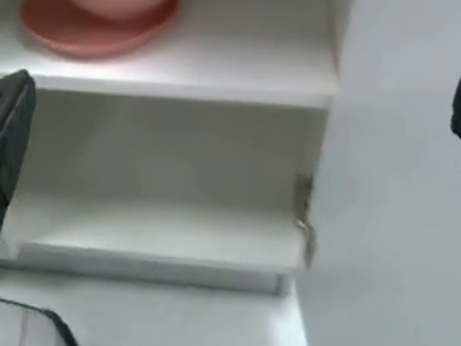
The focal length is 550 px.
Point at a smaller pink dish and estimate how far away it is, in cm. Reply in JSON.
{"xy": [83, 36], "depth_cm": 53.0}
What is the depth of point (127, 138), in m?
0.807
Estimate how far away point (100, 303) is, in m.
0.764
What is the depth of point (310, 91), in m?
0.494
